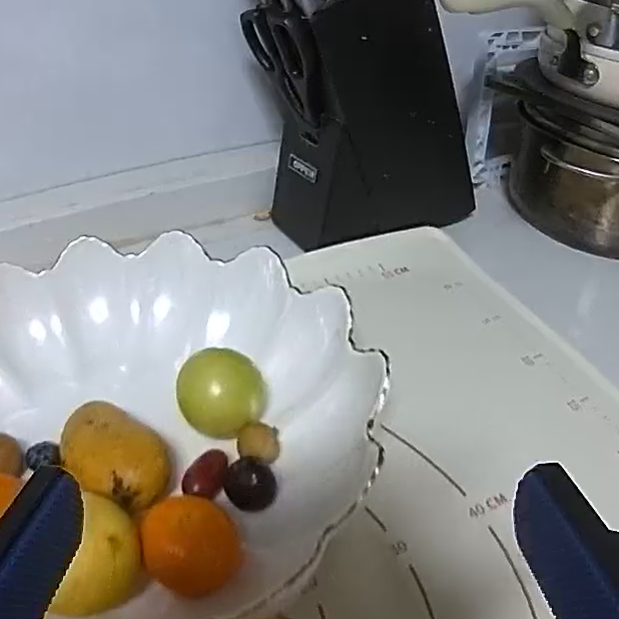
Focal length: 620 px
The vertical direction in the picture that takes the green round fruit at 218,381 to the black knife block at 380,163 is up.
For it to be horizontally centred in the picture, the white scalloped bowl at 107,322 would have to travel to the right.
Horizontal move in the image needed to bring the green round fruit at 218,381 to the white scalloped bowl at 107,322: left.
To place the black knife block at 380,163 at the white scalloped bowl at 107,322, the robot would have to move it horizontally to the left in the image.
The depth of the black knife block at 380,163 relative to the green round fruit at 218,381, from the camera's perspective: farther.
